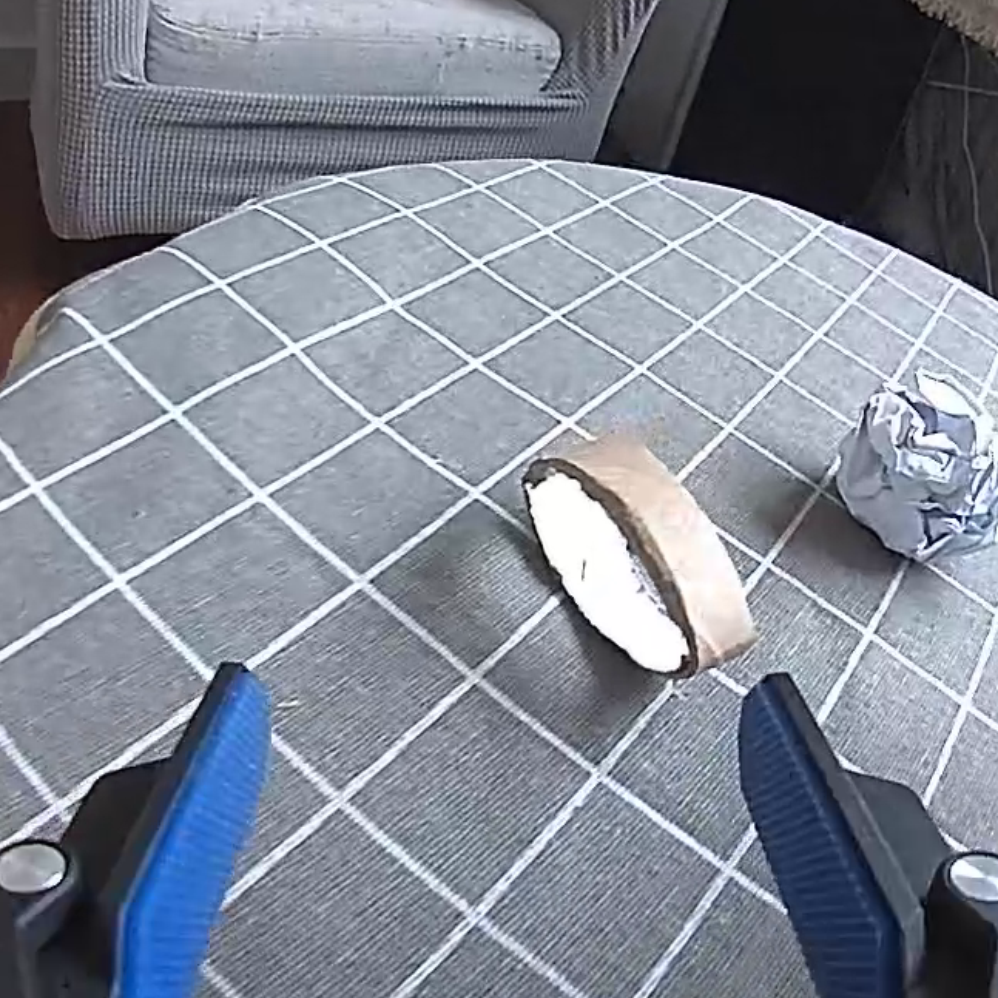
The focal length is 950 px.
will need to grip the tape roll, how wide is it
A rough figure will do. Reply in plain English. Just about 5 centimetres.
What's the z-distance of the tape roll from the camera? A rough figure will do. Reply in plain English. The depth is 19 centimetres.
